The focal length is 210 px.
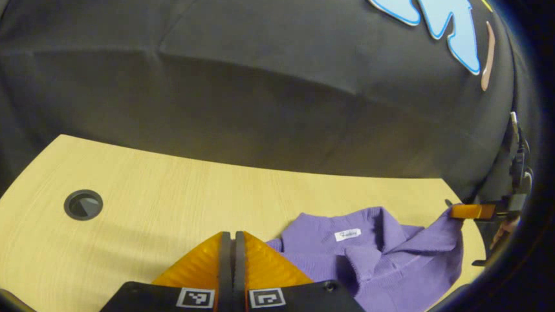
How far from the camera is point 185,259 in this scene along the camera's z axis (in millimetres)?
99

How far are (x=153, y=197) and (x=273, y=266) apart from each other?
0.686ft

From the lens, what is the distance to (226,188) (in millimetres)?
307

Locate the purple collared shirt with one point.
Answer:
(387,269)

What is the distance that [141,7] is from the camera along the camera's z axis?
0.176 metres

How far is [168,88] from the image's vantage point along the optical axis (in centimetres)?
26.7

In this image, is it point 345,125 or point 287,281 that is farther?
point 345,125

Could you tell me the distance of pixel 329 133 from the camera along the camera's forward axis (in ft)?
1.213

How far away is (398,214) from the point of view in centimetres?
38.2

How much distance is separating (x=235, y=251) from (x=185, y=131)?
266 mm

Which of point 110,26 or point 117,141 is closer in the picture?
point 110,26

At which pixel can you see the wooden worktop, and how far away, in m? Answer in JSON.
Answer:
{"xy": [154, 223], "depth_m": 0.203}

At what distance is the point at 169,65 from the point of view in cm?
24.5

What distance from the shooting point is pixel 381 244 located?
292 millimetres

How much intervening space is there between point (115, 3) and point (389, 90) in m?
0.505

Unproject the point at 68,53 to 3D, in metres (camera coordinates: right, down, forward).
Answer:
(-0.355, -0.202, 0.172)

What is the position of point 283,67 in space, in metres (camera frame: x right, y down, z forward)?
(0.014, -0.147, 0.281)

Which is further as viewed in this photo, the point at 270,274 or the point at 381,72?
the point at 381,72

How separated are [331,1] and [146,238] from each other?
1.461 ft
